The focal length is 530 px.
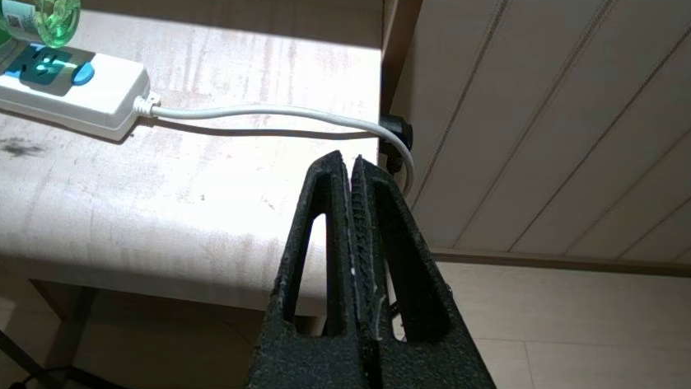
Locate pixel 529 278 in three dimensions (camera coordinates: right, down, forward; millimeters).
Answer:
(441, 205, 1331)

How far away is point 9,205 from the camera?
33.3cm

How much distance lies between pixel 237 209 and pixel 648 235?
1046 millimetres

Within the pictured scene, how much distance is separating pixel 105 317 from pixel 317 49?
36.34 inches

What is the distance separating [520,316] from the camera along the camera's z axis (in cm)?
127.7

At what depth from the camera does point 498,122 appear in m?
0.842

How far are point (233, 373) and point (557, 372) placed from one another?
0.710 m

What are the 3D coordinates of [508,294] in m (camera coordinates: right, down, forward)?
(0.384, 0.239, 1.304)

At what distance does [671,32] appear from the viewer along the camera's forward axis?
0.687 meters

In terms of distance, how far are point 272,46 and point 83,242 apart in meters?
0.216

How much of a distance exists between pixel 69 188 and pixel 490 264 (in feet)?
3.749

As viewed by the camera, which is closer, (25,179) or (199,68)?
(25,179)

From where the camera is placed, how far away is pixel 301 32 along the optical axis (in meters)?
0.453

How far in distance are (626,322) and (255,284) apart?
4.031 feet

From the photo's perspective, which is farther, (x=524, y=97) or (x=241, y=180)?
(x=524, y=97)

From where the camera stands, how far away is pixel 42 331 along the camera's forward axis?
105.7 cm

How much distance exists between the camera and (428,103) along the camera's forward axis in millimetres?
806

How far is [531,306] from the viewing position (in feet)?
4.250

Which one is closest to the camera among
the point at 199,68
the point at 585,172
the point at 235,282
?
the point at 235,282

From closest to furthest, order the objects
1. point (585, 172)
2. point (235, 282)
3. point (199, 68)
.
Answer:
point (235, 282) < point (199, 68) < point (585, 172)

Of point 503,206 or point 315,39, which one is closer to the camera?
point 315,39

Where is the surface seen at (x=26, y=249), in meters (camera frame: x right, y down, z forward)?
(-0.207, 0.036, 0.329)

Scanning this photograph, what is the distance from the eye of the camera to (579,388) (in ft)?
3.940
